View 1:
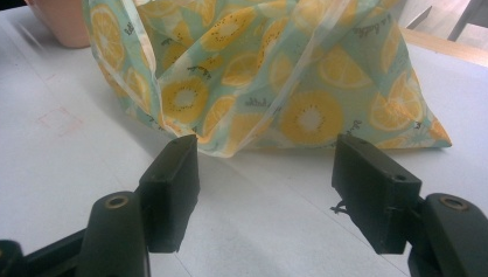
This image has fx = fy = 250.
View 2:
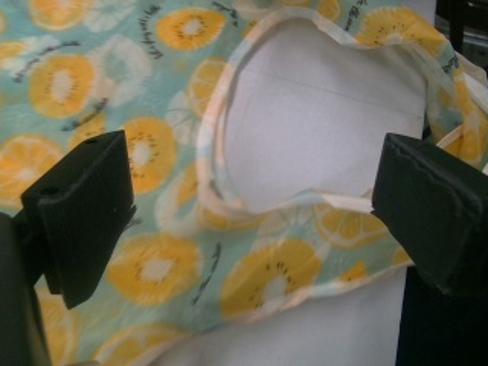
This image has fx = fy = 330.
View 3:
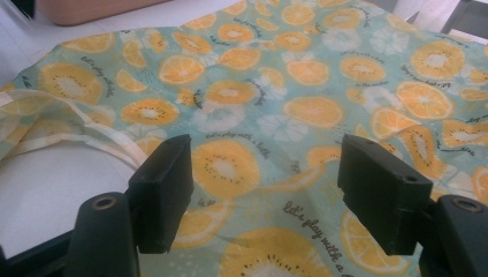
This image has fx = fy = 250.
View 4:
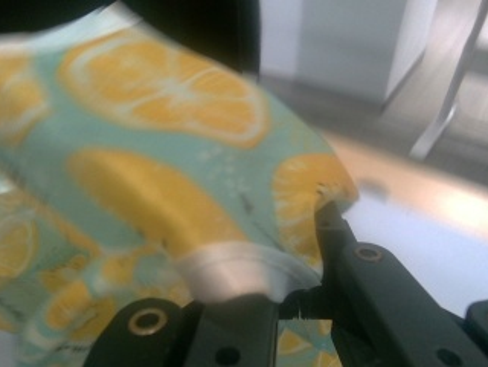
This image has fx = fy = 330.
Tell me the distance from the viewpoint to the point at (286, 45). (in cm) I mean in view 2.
about 23 cm
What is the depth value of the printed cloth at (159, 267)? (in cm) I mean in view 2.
about 16 cm
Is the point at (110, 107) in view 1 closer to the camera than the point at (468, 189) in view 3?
no
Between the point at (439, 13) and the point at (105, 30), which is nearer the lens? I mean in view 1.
the point at (105, 30)
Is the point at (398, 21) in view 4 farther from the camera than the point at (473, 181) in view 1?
yes
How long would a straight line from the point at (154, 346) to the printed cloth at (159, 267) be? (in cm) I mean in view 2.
about 4 cm
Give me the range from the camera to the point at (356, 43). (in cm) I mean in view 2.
about 23 cm
